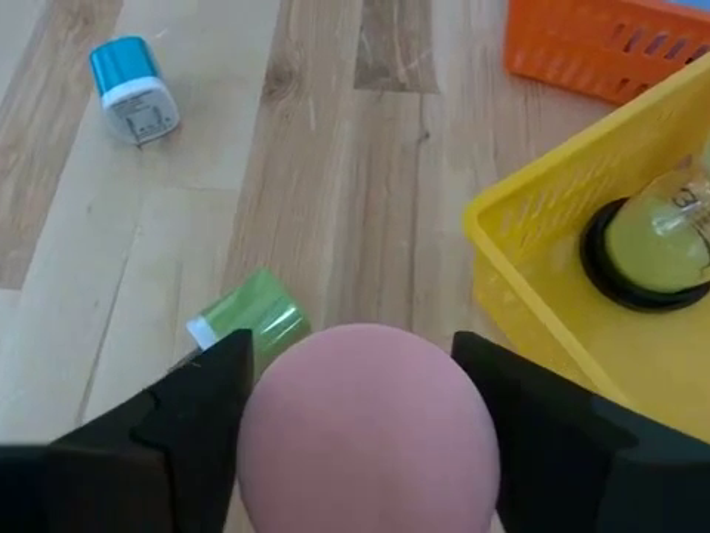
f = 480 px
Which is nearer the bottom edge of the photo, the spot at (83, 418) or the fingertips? the spot at (83, 418)
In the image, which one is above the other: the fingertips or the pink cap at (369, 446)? the fingertips
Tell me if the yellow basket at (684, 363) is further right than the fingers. yes
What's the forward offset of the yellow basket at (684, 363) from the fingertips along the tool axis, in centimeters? around 5.3 cm
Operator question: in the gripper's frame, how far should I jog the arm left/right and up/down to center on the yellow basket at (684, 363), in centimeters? 12.4 cm to the right; 3.6 cm down
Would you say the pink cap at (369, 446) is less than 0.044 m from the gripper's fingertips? yes
